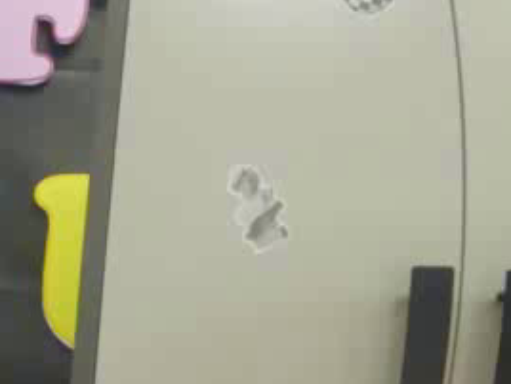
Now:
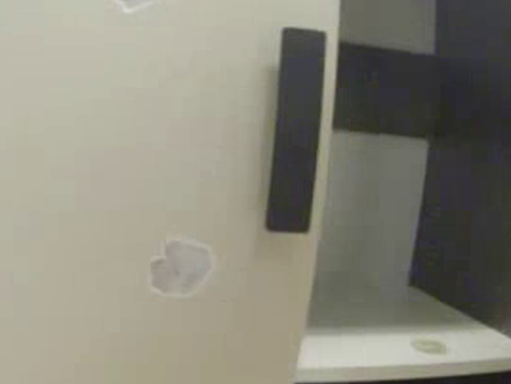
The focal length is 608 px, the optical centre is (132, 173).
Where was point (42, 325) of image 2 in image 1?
out of view
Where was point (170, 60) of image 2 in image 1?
[301, 294]
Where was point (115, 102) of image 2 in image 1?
[247, 338]
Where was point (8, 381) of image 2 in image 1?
out of view
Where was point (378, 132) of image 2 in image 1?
hidden
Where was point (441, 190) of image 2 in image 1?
out of view
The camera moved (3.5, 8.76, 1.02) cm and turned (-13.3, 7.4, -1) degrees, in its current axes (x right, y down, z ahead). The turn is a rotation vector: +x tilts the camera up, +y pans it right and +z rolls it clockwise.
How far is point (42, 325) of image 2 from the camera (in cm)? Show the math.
In image 1: out of view, so can't triangulate
Depth ≈ 43.0 cm
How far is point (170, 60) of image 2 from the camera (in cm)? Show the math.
In image 1: (301, 294)
Lens distortion: too large to triangulate
Depth ≈ 41.0 cm
